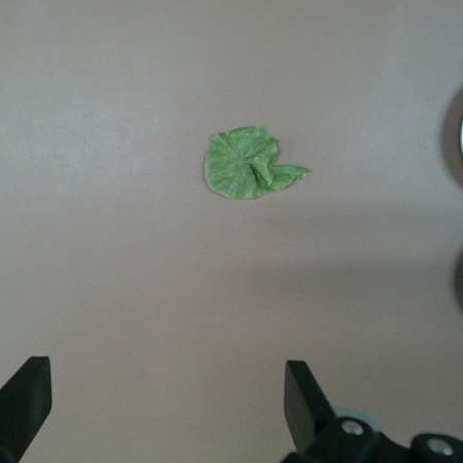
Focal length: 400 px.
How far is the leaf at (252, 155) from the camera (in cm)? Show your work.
Real size ≈ 10.0 cm
Edge pixels: (245, 127), (262, 193)
Apparent size = √((262 − 245)² + (193 − 127)²) = 68 px
Depth = focal length × real size / apparent size = 400 × 10.0 / 68 = 58.8 cm
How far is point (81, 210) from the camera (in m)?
0.605
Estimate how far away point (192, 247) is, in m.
0.607
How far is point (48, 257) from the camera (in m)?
0.616
